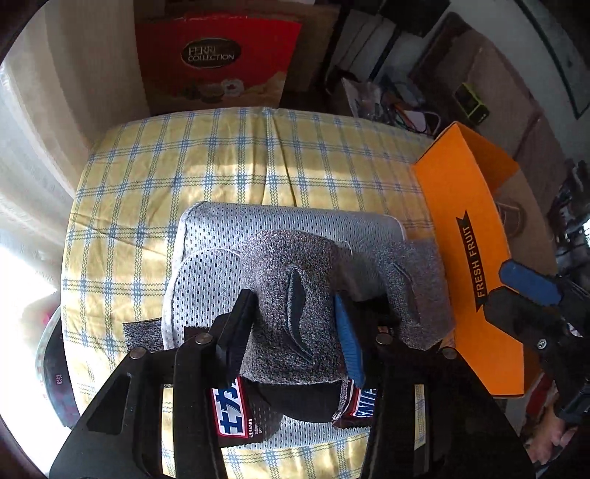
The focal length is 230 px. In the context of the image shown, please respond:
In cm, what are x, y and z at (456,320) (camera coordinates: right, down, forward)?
(17.4, 8.8, 18.4)

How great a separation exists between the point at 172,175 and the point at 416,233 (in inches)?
9.76

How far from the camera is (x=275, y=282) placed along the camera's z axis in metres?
0.110

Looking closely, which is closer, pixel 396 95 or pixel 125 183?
pixel 125 183

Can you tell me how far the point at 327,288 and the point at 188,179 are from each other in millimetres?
148

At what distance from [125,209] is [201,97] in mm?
372

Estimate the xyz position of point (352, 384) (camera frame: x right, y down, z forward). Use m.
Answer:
(0.037, 0.091, 0.116)

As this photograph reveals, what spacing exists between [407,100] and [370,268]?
797 millimetres

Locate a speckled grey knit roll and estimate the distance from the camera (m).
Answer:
[295, 295], 0.108 m

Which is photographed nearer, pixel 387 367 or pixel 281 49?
pixel 387 367

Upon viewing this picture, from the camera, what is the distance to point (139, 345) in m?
0.115

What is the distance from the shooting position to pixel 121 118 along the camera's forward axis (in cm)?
23.0

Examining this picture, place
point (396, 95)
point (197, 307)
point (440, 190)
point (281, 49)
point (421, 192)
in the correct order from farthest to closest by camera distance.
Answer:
point (396, 95) > point (281, 49) > point (421, 192) > point (440, 190) > point (197, 307)

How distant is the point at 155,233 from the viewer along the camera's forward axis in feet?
0.518

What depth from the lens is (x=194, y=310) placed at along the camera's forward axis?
4.98 inches

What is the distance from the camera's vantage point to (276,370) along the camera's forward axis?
0.308ft

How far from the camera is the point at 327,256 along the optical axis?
12.3cm

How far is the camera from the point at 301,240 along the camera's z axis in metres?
0.123
